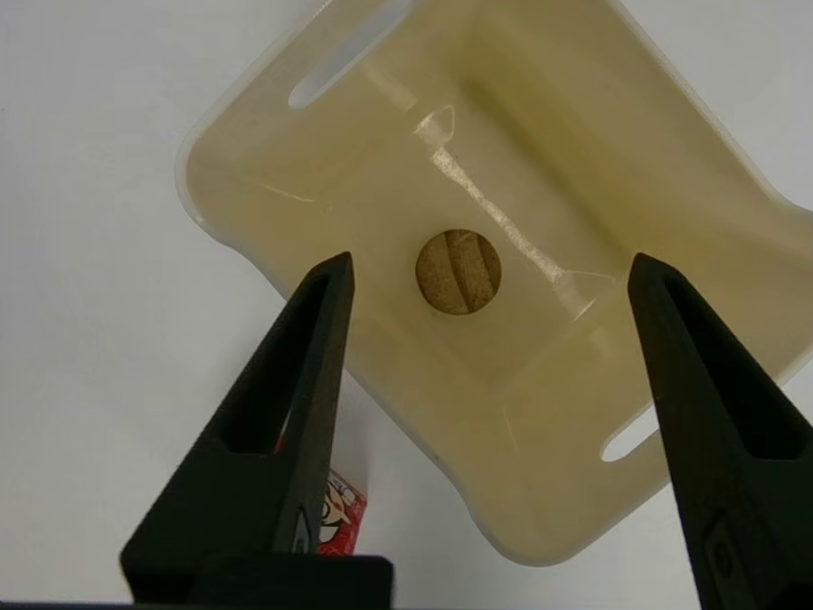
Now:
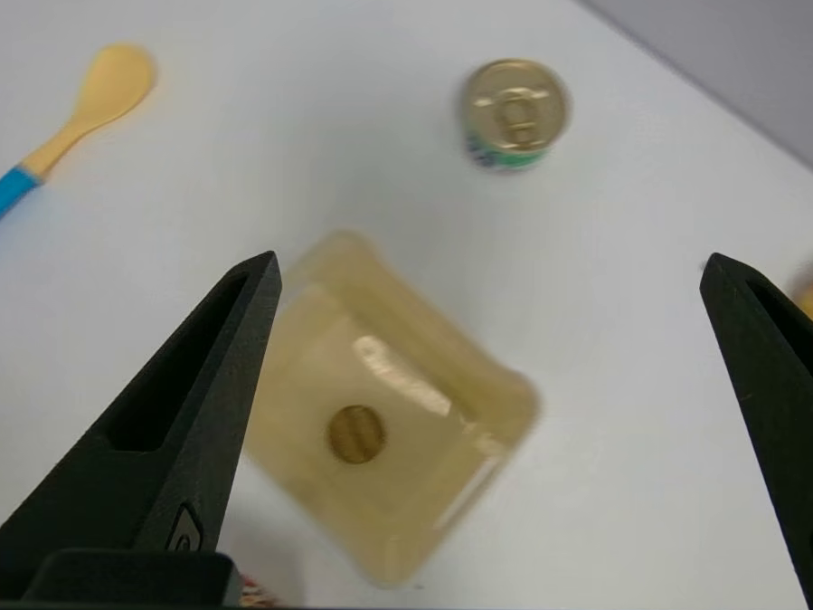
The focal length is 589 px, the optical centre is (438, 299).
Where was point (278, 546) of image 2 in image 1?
[340, 408]
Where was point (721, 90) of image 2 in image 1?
out of view
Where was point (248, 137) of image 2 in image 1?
out of view
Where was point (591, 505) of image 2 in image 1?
hidden
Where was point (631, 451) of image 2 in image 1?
out of view
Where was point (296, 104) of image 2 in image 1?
out of view
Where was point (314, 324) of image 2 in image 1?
[409, 104]
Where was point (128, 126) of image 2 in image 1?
out of view
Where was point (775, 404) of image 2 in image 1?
on the gripper
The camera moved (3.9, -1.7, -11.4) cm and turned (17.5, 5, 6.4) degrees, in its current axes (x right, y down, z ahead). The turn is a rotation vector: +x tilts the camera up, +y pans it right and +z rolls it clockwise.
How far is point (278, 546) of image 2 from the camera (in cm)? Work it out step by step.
Same point in image 1: (340, 408)
Lens distortion: small
With the camera's turn undone = (340, 408) rotated by (-17.5, -5, -6.4) degrees = (297, 632)
Disparity in y = 632 - 546 = 86 px
Pixels from centre = 632 - 299 = 333 px
Depth = (focal length * move down - pixels from centre * move ahead) / disparity = (589 * (-1.7) - 333 * (-11.4)) / 86 = (-1001.3 - (-3796.2)) / 86 = 2794.9 / 86 = 32.5 cm
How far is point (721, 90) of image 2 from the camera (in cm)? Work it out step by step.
Same point in image 1: out of view, so can't triangulate
Estimated depth ~ 40.9 cm
